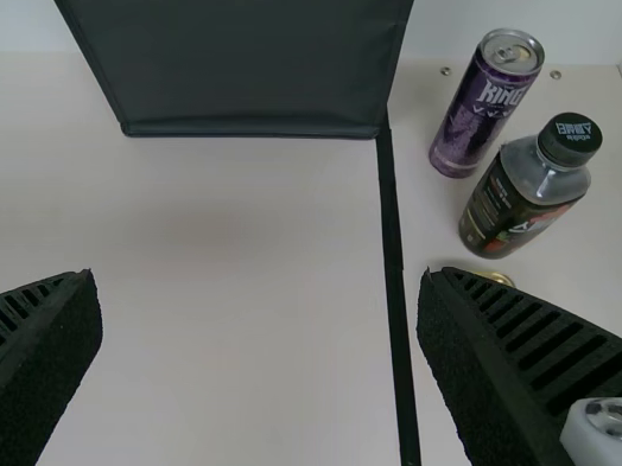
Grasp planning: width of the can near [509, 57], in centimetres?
5.1 cm wide.
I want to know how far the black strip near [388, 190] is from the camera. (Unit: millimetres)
Estimated at 508 mm.
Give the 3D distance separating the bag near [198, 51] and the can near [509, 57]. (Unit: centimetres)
Roughly 27.1 cm in a straight line.
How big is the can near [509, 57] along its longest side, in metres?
It measures roughly 0.155 m.
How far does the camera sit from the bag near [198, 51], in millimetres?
Close to 425 mm.
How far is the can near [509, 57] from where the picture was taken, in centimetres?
It's 38.8 cm away.
